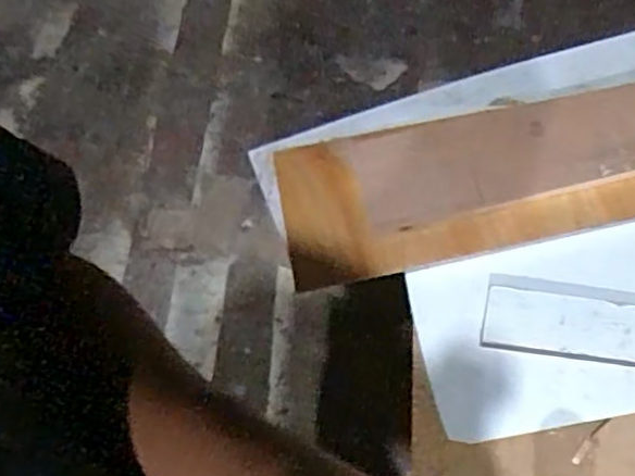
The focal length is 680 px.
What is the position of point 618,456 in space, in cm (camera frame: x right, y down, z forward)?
(30.1, 22.5, 63.7)

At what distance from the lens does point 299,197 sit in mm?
822

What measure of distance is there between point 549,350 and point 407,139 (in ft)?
0.978

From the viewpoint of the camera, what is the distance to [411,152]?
80.0cm

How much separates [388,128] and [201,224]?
37.31 inches

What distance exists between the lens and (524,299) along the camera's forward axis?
2.367 feet

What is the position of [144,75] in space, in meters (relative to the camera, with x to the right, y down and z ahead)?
(-0.406, -0.405, 1.929)

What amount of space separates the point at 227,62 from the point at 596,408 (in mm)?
1485

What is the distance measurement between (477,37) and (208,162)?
753 millimetres

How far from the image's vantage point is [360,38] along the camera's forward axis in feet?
6.090

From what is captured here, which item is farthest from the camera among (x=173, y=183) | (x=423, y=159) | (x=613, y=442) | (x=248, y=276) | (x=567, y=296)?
(x=173, y=183)

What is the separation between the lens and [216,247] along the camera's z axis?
1682 millimetres

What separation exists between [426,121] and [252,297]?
877mm

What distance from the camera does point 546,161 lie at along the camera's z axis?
772mm

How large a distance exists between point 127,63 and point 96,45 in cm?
14.0

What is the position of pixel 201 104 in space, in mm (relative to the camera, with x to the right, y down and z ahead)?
(-262, -326, 1848)

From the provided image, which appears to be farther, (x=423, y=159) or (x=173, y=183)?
(x=173, y=183)

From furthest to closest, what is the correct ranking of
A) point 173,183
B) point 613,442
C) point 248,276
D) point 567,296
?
point 173,183
point 248,276
point 567,296
point 613,442

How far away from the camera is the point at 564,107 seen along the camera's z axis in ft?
2.604

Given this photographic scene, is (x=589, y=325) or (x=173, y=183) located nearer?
(x=589, y=325)

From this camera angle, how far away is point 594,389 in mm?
663

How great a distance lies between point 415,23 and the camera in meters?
1.832
